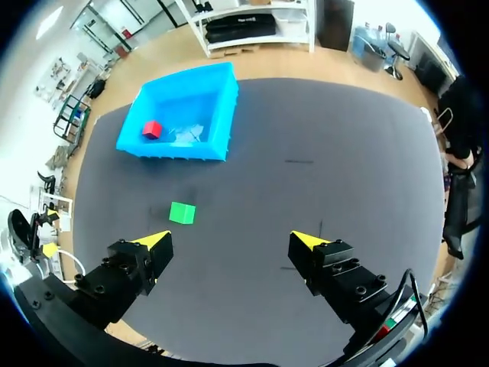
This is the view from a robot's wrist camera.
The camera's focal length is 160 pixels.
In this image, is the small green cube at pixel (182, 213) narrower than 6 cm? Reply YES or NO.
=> YES.
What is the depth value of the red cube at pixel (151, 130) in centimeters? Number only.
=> 29.1
